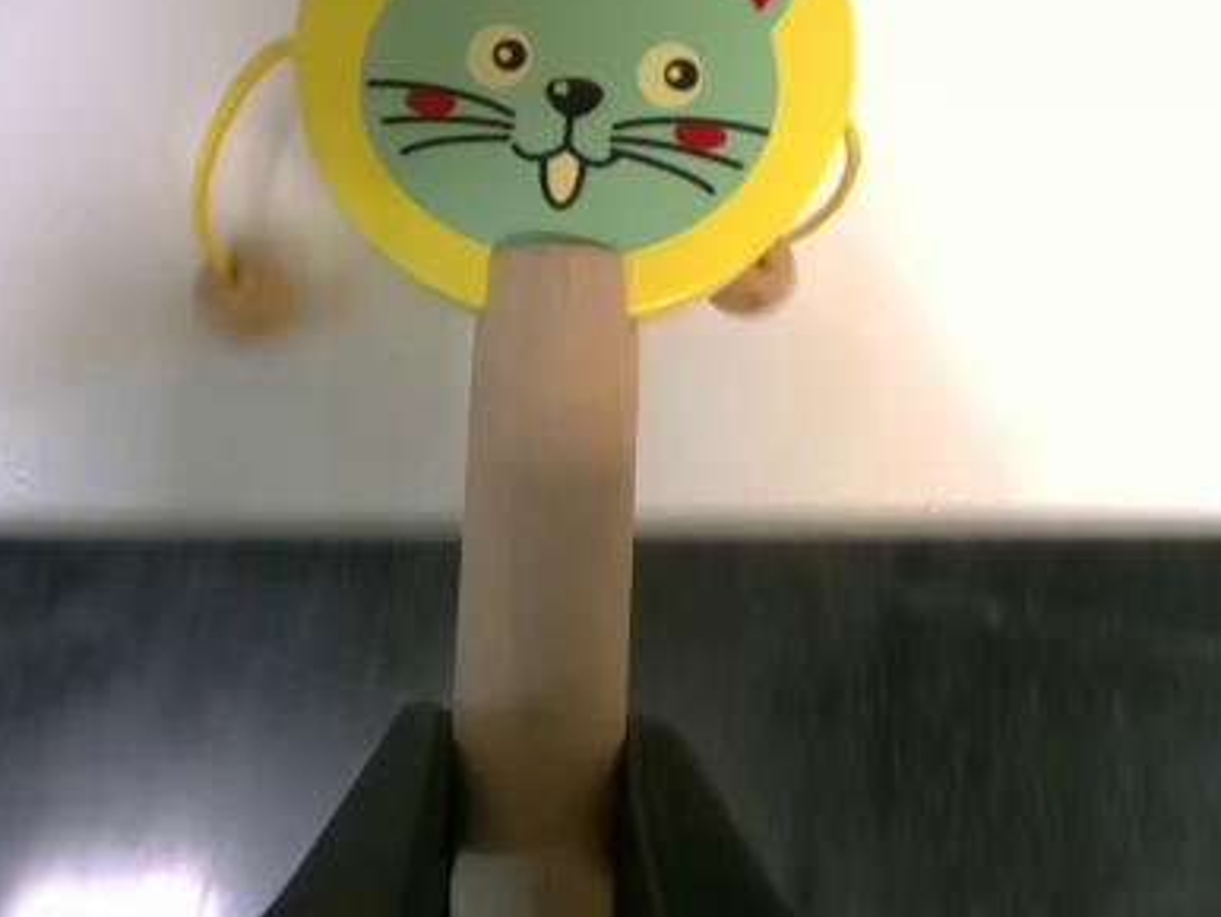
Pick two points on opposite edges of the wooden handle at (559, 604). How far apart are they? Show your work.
Physical span ≈ 1.4 cm
Endpoints: (459, 600), (626, 607)
Span in the image = √((626 - 459)² + (607 - 600)²) = 167 px
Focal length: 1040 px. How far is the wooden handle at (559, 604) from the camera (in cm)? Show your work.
Depth = focal length · physical span / span in the image = 1040 · 1.4 / 167 = 8.7 cm
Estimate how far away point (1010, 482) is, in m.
0.151
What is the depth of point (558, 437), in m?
0.084
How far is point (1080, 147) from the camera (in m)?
0.158
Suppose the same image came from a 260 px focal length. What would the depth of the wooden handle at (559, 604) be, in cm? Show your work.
Depth = focal length · physical span / span in the image = 260 · 1.4 / 167 = 2.2 cm
